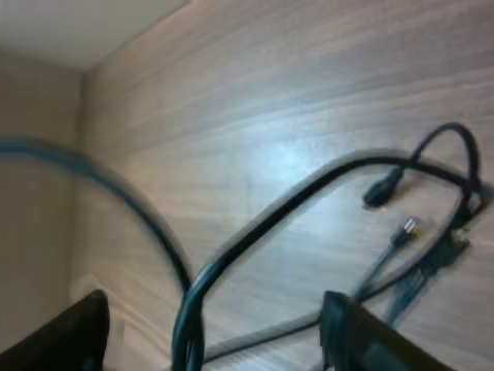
[request] Tell me the sideways offset of the small plug located at (378, 196) relative to the end effector. Use inches.
[reply] 6.1 inches right
[request] Need depth of the small plug located at (378, 196) from the camera. Use inches.
[reply] 12.9 inches
